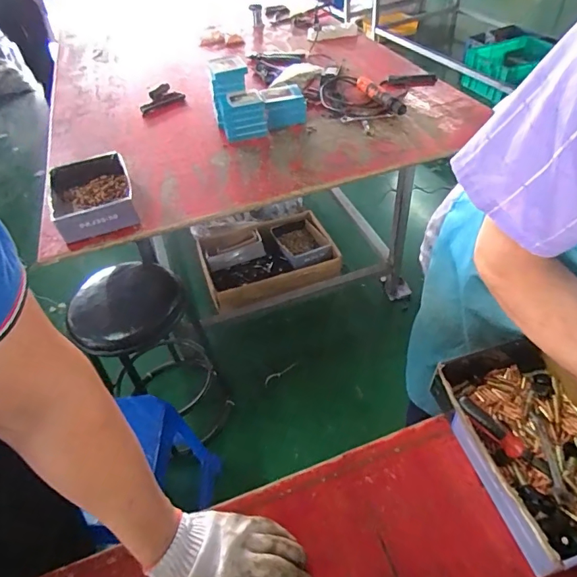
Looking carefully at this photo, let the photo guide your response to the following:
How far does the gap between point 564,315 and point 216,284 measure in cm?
149.5

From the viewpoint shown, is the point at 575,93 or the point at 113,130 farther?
the point at 113,130

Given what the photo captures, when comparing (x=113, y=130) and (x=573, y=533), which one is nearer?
(x=573, y=533)

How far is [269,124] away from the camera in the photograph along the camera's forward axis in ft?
4.196

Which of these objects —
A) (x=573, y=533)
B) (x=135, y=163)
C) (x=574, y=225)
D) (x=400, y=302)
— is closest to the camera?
(x=574, y=225)

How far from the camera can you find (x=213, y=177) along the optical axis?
3.711 ft

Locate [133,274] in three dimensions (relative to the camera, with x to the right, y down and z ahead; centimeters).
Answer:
(-43.6, -4.0, 122.6)

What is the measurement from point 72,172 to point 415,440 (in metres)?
1.028

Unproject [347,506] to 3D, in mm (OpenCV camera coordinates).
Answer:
(74, 274, 549)

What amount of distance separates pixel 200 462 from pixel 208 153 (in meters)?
0.887

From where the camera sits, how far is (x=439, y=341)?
0.822 m

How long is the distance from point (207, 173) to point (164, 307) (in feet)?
1.216

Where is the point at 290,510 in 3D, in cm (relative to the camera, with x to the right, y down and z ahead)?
(0.3, 28.2, 55.4)

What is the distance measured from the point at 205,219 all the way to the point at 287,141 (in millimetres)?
387

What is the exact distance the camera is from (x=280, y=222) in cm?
207.4

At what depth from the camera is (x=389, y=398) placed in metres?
1.544

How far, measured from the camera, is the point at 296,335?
68.23 inches

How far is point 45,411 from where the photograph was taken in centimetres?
36.4

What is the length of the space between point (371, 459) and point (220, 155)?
2.987 feet

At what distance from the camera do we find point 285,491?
571 millimetres

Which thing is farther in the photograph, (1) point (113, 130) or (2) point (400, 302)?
(2) point (400, 302)

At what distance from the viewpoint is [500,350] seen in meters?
0.666

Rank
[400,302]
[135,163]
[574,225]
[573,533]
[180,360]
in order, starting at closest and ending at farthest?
[574,225] → [573,533] → [135,163] → [180,360] → [400,302]
